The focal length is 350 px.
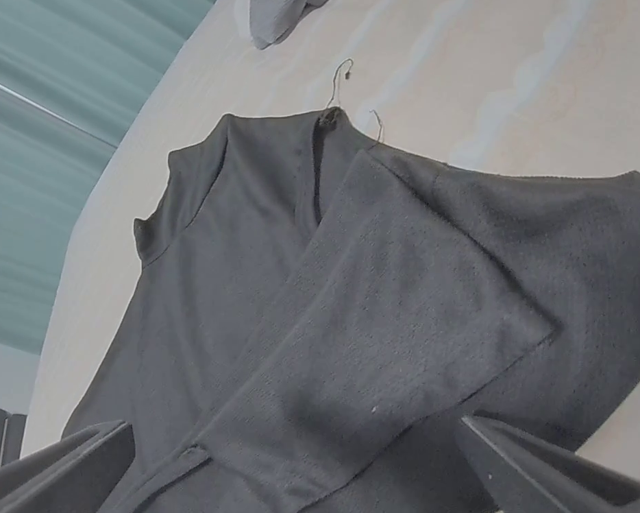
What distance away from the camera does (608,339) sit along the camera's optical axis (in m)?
0.075

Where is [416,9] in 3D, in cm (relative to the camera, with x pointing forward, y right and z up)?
(20.8, 6.9, 16.6)

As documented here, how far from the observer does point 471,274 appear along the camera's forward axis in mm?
106

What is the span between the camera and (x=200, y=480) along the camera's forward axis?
6.39 inches

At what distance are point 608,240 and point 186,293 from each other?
25.7 cm

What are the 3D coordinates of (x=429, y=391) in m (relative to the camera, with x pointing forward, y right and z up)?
(0.103, 0.034, -0.041)

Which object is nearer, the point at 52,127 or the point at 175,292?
the point at 175,292

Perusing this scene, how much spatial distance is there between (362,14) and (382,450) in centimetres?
29.8

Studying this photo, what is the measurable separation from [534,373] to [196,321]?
20.7 centimetres

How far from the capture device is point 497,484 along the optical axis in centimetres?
6.7

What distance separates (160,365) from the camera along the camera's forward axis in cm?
24.5

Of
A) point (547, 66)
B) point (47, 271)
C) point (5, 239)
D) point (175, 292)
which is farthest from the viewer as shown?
point (47, 271)

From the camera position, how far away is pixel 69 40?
1.038 m

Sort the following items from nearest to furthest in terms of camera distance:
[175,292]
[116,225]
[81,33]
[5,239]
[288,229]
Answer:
[288,229] < [175,292] < [116,225] < [81,33] < [5,239]

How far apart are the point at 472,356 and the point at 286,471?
7.9cm

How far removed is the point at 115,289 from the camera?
1.393ft

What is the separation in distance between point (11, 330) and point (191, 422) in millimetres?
2597

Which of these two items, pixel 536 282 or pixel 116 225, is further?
pixel 116 225

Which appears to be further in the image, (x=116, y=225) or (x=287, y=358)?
(x=116, y=225)

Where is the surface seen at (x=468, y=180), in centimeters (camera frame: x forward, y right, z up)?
(12.1, 5.3, 2.7)

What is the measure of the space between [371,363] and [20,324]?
8.738 feet

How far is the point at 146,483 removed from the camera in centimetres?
18.7

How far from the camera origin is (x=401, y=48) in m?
0.203
